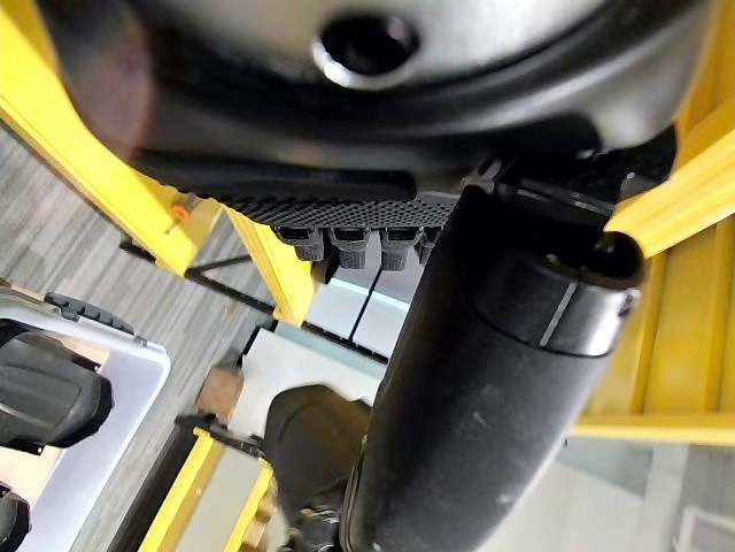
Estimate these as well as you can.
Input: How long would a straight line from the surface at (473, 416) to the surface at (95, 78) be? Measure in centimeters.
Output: Estimated: 8.1 centimeters.
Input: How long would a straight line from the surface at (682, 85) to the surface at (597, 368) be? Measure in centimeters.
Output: Estimated: 4.4 centimeters.
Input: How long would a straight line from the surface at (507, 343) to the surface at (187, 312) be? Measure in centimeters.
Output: Estimated: 157.3 centimeters.
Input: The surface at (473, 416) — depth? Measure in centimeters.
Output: 6.6 centimeters.
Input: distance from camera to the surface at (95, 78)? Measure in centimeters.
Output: 4.8 centimeters.
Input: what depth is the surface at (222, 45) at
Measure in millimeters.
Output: Estimated at 43 millimeters.
